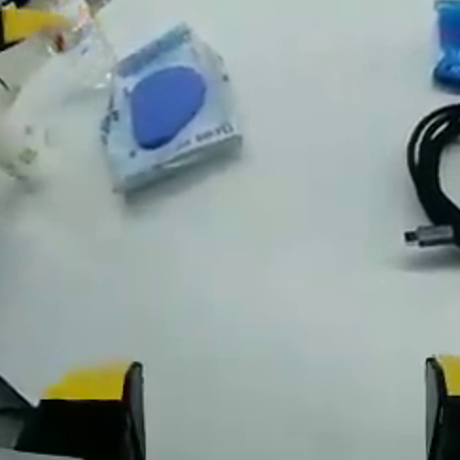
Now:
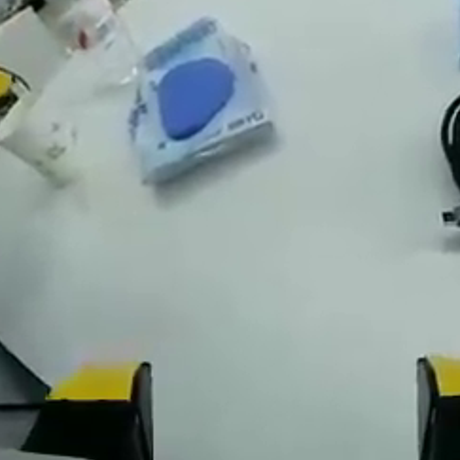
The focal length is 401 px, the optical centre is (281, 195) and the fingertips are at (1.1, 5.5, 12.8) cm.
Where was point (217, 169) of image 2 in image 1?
[186, 180]
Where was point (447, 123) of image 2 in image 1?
[414, 142]
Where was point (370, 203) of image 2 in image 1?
[334, 220]
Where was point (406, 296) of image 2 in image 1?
[367, 313]
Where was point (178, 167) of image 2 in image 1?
[147, 177]
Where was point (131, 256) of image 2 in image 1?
[100, 264]
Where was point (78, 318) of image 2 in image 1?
[48, 326]
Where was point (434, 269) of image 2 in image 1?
[397, 288]
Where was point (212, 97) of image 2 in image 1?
[184, 107]
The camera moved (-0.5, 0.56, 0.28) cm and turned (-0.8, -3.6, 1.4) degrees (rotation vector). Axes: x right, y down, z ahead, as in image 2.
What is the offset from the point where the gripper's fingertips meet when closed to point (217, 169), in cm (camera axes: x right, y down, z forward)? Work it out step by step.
Same point in image 1: (186, 180)
Lens distortion: small
Without the rotation = (186, 180) rotated by (0.8, 3.6, -1.4) degrees = (212, 177)
Parallax in y = 177 - 169 = 8 px, too small to triangulate
Depth by eye ≈ 28.5 cm
Right of the camera = (x - centre x) · depth / focal length = (217 - 281) · 28.5 / 401 = -4.5 cm
Down from the camera = (y - centre y) · depth / focal length = (169 - 195) · 28.5 / 401 = -1.8 cm
From the fingertips = (right, down, depth) - fingertips = (-4.5, -1.8, 28.5) - (1.1, 5.5, 12.8) = (-5.6, -7.3, 15.7) cm
Between the fingers? no
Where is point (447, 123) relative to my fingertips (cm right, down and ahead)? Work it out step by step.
Same point in image 1: (414, 142)
Lens distortion: too large to triangulate
Depth by eye ≈ 21.2 cm
Right of the camera ≈ 9.4 cm
Down from the camera ≈ -4.1 cm
From the fingertips = (right, down, depth) - fingertips = (9.4, -4.1, 21.2) - (1.1, 5.5, 12.8) = (8.3, -9.6, 8.4) cm
Between the fingers? no
